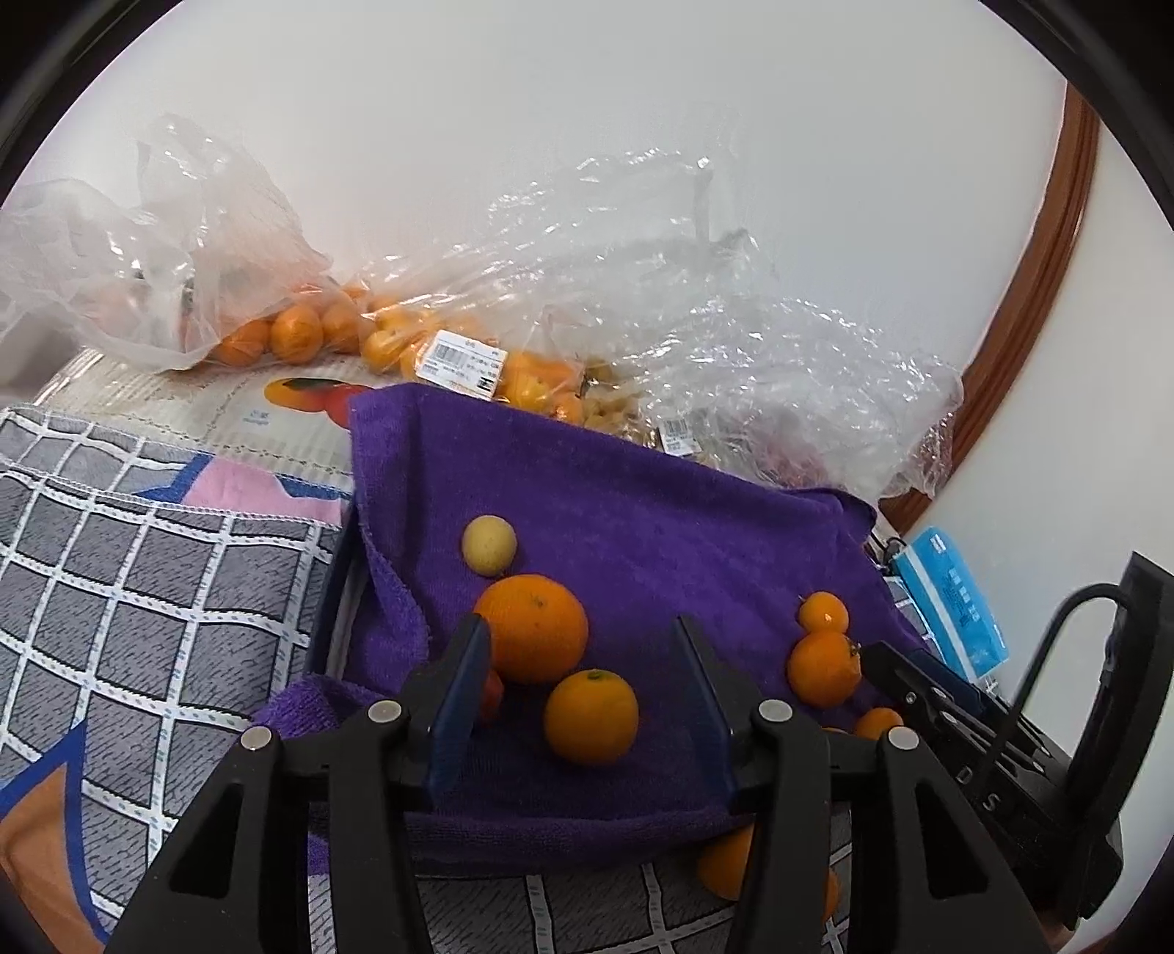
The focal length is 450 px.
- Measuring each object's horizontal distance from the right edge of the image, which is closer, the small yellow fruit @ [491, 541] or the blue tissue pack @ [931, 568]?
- the blue tissue pack
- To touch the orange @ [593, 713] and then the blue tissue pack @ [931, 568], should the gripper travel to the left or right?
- right
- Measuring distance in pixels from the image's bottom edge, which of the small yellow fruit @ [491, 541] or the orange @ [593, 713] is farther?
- the small yellow fruit
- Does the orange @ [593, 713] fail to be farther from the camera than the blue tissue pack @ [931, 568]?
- yes
